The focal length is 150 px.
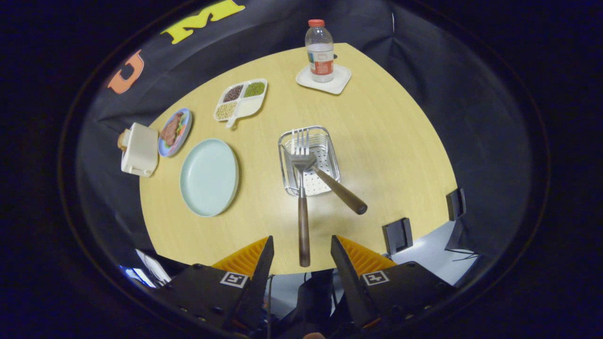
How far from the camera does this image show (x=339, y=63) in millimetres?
354

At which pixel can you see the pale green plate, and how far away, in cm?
(209, 177), 32.0 cm

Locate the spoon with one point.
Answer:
(340, 190)

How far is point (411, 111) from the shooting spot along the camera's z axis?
0.942 feet

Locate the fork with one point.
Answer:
[303,221]

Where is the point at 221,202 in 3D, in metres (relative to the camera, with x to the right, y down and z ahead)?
(-0.193, 0.078, 0.300)

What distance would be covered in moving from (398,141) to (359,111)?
116 millimetres

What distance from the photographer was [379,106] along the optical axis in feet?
0.991

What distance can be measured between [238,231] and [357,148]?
1.062 feet

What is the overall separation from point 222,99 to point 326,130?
0.385 meters

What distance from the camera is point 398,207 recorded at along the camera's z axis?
25.0 centimetres

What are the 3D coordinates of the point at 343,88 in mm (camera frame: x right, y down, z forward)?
(98, -250, 326)

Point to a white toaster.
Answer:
[139, 149]

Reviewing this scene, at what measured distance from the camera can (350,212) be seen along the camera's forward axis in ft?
0.867

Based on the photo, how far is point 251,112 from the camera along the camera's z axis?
1.096 feet

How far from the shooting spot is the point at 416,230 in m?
0.230

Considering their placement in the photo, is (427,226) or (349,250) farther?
(427,226)

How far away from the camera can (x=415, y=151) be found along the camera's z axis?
267 millimetres

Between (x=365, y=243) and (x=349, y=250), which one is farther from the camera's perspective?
(x=365, y=243)

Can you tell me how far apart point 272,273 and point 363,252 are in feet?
0.870

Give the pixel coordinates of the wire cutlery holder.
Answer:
[330, 143]

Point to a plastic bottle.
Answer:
(320,52)

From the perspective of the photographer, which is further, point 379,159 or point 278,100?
point 278,100
